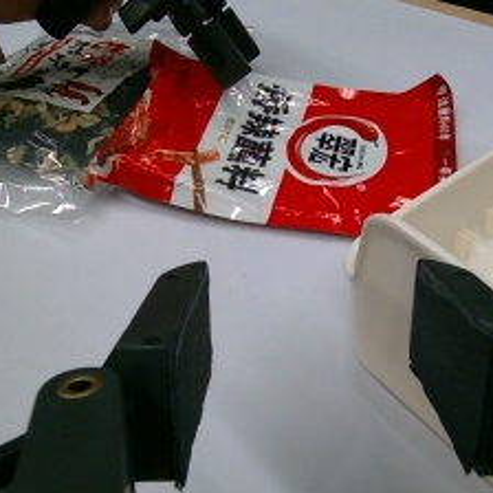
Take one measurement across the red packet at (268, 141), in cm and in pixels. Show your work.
Real size ≈ 20.0 cm
Endpoints: (121, 125), (453, 162)
Size in the image = √((453 − 121)² + (162 − 125)²) = 334 px
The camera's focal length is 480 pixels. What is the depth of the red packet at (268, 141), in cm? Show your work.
Distance from the camera = focal length × real size / size in the image = 480 × 20.0 / 334 = 28.7 cm
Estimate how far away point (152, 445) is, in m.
0.07
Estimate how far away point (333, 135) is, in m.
0.32
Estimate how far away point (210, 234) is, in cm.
26.4
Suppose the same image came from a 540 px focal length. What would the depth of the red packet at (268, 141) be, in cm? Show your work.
Distance from the camera = focal length × real size / size in the image = 540 × 20.0 / 334 = 32.3 cm
